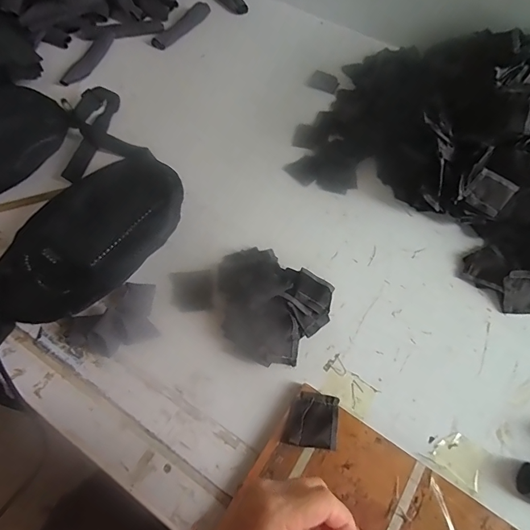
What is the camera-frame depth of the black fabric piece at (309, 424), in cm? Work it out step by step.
Edge pixels: (285, 421), (338, 421)
Physical size across the line of sight: about 5.5 cm
Size in pixels = 338 - 285 = 53 px
Focal length: about 380 px
Distance = focal length * physical size / size in pixels = 380 * 5.5 / 53 = 39.4 cm
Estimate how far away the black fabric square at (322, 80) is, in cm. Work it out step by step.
Edge pixels: (309, 77), (338, 86)
Physical size across the line of sight: about 5.7 cm
Size in pixels = sqrt((338 - 309)^2 + (86 - 77)^2) = 30 px
Distance = focal length * physical size / size in pixels = 380 * 5.7 / 30 = 72.2 cm
